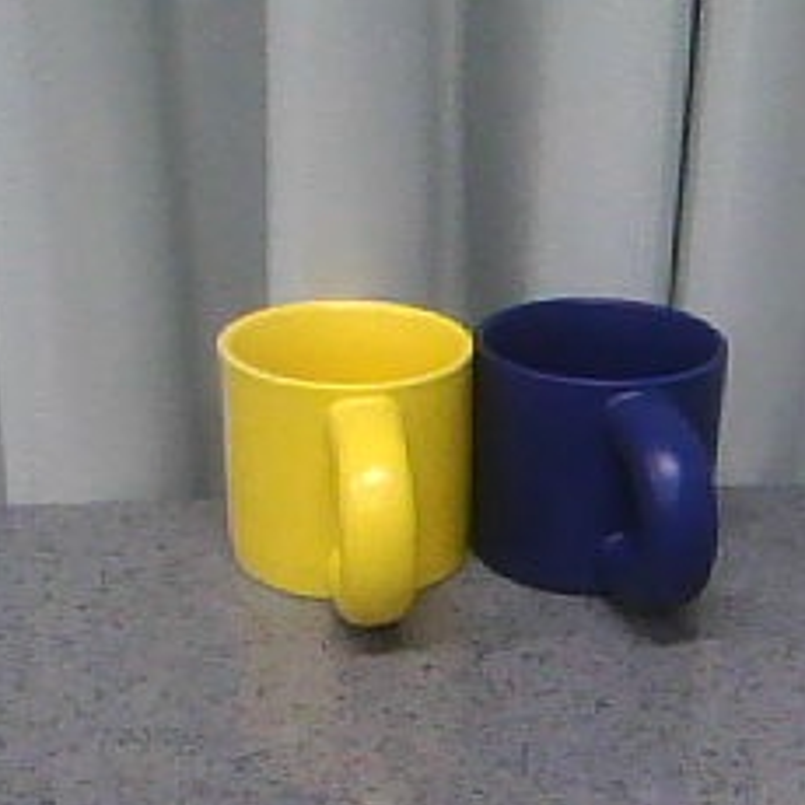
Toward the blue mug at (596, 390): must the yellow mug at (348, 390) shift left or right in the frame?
right
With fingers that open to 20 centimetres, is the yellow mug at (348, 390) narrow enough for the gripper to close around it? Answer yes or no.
yes
